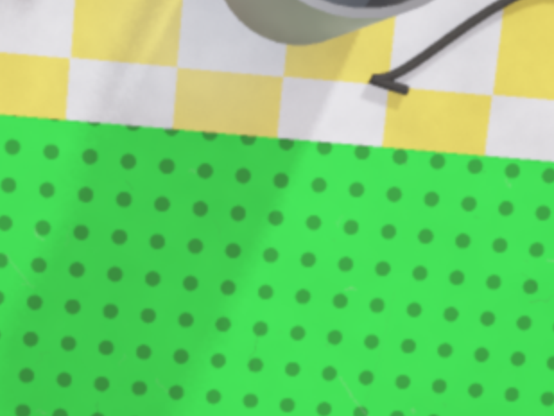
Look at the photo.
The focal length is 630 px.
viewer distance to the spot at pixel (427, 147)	31.8 cm
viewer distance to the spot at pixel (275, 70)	29.9 cm
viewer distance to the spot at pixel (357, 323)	32.9 cm
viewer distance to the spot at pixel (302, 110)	30.5 cm
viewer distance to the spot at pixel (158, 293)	31.1 cm
